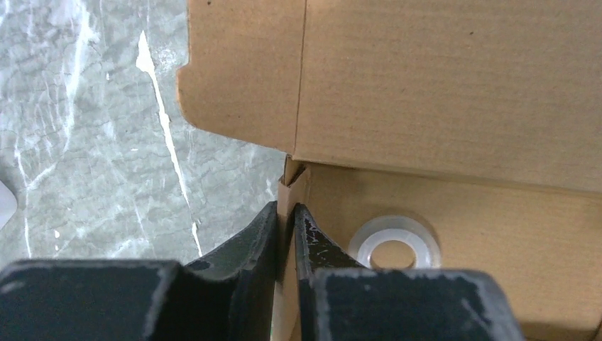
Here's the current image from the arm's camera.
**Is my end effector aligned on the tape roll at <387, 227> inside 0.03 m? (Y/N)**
N.

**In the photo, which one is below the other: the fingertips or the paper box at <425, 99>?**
In the photo, the fingertips are below the paper box at <425, 99>.

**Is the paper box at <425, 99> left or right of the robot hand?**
To line up with the paper box, the gripper must shift right.

